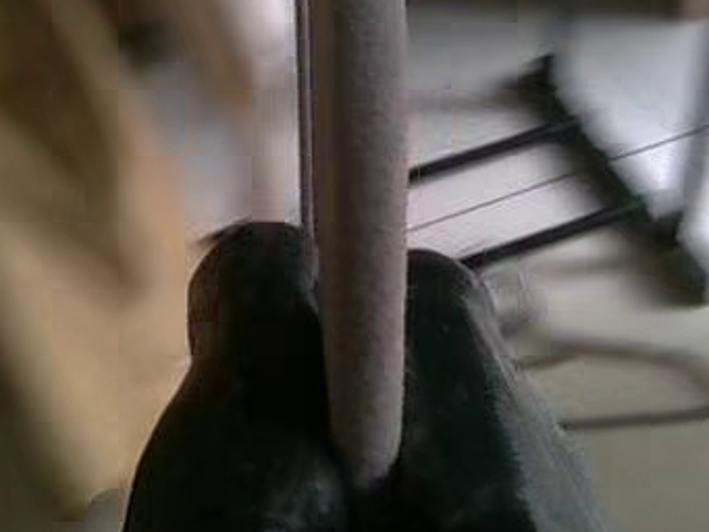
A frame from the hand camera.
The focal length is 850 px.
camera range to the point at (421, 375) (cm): 6.8
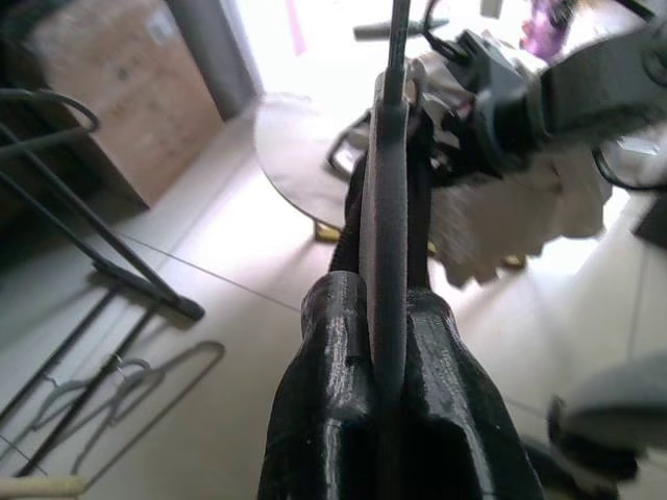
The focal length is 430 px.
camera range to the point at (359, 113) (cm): 69.9
